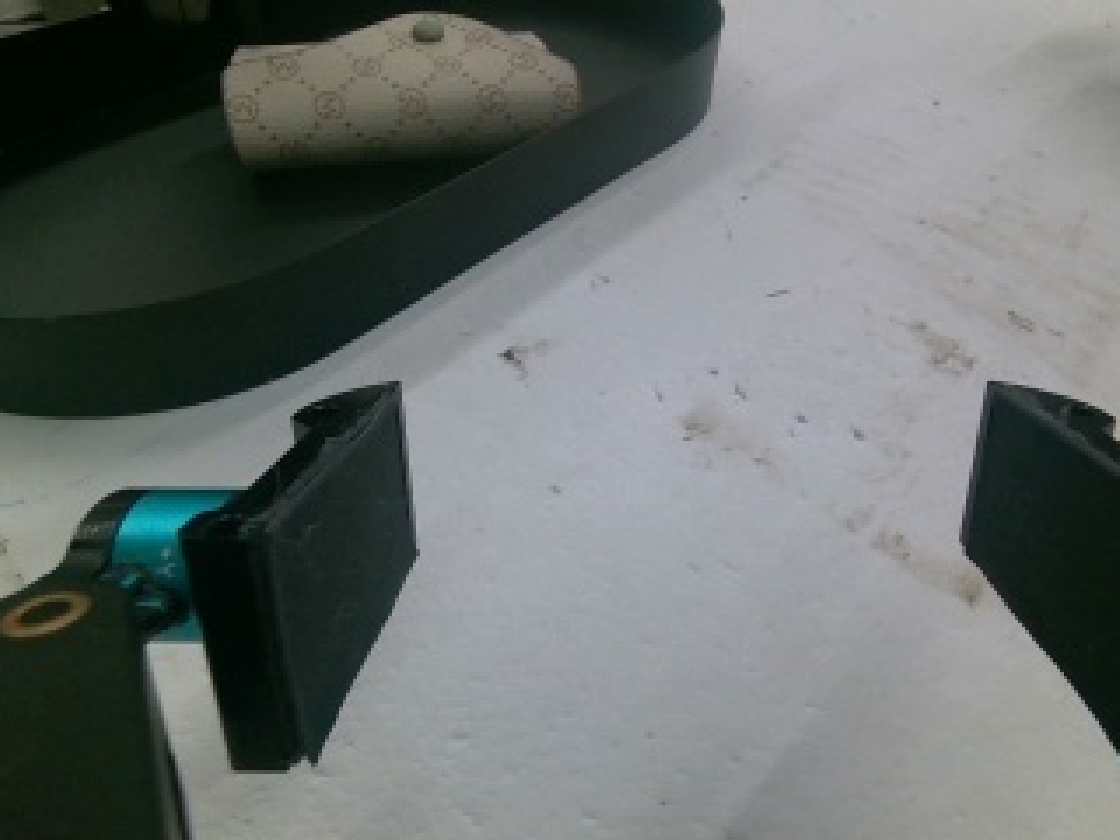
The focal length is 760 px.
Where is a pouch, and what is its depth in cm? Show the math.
Pixel: (404, 96)
Edge pixels: (225, 98), (575, 75)
Apparent span = √((575 − 225)² + (98 − 75)²) = 351 px
Actual span ≈ 10.5 cm
Distance from the camera = focal length × actual span / apparent span = 760 × 10.5 / 351 = 22.7 cm
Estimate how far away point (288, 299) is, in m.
0.174
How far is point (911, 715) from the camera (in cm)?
13.9
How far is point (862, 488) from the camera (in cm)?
17.6
